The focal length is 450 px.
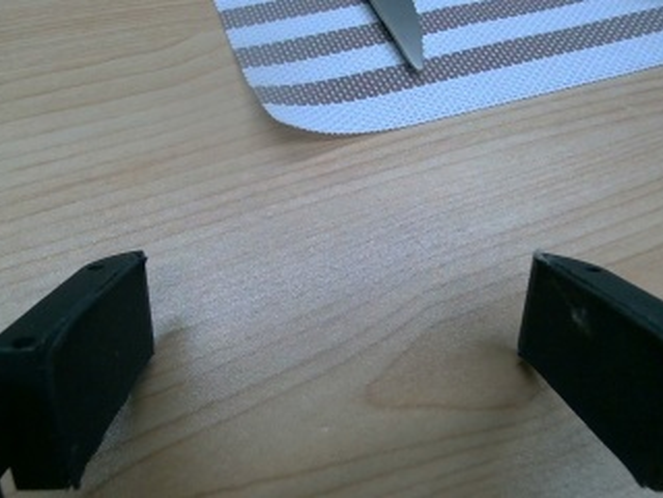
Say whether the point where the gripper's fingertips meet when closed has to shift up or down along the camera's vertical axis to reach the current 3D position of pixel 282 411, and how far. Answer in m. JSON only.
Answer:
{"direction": "down", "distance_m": 0.027}

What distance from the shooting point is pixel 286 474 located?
91 mm

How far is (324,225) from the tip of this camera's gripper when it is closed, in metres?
0.015

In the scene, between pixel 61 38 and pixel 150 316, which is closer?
pixel 150 316

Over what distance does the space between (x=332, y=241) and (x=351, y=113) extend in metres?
0.044

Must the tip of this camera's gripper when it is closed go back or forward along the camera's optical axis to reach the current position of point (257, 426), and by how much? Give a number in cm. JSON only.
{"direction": "back", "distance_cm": 1.9}

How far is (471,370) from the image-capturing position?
0.343 feet

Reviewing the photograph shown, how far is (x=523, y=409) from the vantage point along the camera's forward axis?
0.102 meters

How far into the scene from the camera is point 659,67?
6.26 inches

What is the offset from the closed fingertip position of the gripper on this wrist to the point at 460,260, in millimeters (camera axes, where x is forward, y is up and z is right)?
(4, 5, 33)

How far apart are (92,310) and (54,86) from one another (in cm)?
10.5

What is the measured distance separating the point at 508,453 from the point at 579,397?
24mm

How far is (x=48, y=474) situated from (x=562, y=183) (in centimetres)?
13.7

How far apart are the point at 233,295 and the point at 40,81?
0.099 m

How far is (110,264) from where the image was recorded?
3.15 inches

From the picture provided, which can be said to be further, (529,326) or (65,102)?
(65,102)

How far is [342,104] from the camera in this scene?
13.9cm

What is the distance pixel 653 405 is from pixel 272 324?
71mm

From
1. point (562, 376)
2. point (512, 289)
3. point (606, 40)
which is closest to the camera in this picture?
point (562, 376)

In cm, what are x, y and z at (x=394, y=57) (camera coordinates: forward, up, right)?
(15.2, 6.4, 2.1)

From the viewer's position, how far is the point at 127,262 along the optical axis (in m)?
0.081

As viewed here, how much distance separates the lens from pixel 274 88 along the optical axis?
13.9cm

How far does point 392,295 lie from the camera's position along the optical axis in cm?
11.2

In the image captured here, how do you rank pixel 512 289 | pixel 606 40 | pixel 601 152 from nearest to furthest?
pixel 512 289, pixel 601 152, pixel 606 40

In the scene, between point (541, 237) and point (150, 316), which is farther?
point (541, 237)

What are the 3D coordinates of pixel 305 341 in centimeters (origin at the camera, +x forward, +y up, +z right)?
(10.4, -2.1, -0.6)

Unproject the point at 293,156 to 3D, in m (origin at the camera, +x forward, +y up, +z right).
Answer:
(0.130, 0.027, -0.011)
